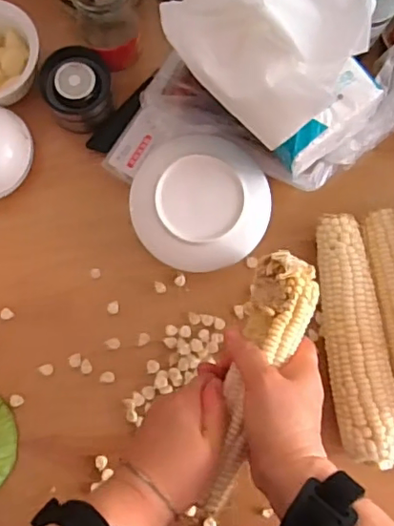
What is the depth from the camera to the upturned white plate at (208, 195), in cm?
47.9
